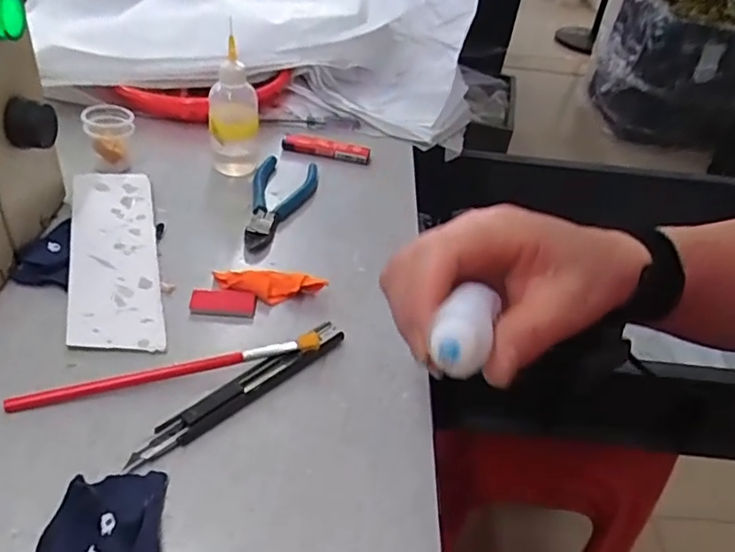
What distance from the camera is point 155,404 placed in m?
0.32

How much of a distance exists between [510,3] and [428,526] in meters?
2.50

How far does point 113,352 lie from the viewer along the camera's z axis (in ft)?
1.12

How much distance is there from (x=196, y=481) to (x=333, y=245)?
0.710ft

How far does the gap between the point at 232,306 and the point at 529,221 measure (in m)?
0.19

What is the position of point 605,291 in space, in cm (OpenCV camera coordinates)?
(10.9, 0.7, 28.4)

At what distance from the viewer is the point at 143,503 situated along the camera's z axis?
26.7 centimetres

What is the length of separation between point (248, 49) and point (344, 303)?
0.34 m

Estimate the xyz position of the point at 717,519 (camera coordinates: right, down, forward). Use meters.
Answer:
(0.665, 0.464, 1.170)

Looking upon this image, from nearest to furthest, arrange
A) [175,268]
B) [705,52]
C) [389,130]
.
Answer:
[175,268], [389,130], [705,52]

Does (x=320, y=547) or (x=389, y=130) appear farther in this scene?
(x=389, y=130)

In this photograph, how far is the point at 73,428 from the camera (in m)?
0.30

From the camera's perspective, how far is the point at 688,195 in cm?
91.8

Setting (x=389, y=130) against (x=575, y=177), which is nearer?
(x=389, y=130)

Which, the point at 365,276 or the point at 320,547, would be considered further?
the point at 365,276

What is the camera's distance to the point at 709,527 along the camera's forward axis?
117.5 cm

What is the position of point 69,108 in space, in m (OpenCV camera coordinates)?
(-0.278, -0.156, 0.561)

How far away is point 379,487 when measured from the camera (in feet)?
0.99

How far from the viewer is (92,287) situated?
1.236ft

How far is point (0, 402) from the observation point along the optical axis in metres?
0.30

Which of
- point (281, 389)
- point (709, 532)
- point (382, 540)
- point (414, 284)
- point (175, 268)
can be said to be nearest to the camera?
point (414, 284)

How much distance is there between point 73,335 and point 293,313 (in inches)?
5.24

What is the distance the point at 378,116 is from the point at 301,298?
0.910 ft
